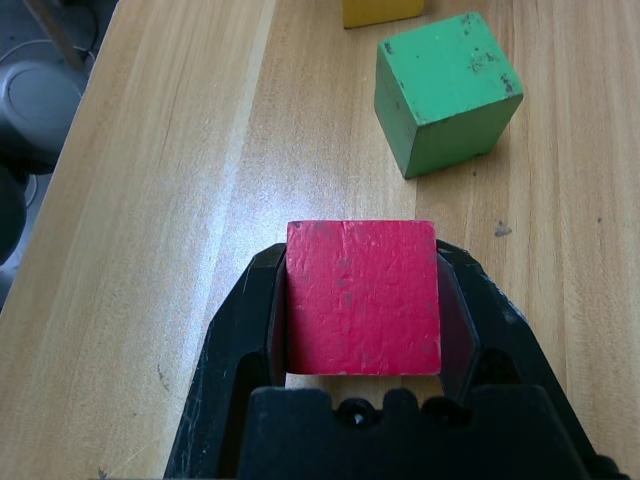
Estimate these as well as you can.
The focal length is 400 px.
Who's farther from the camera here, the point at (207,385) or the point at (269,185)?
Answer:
the point at (269,185)
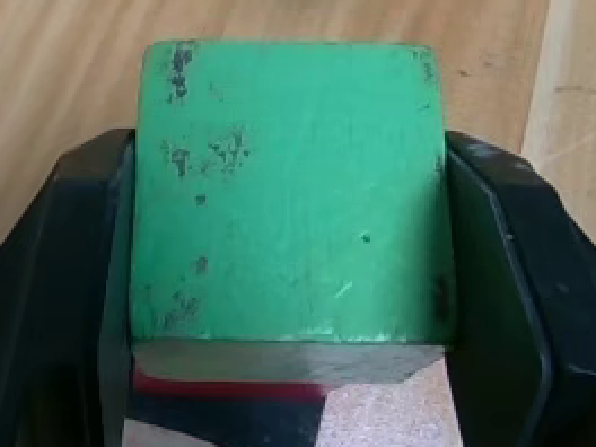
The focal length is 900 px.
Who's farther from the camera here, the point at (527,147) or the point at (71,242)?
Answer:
the point at (527,147)
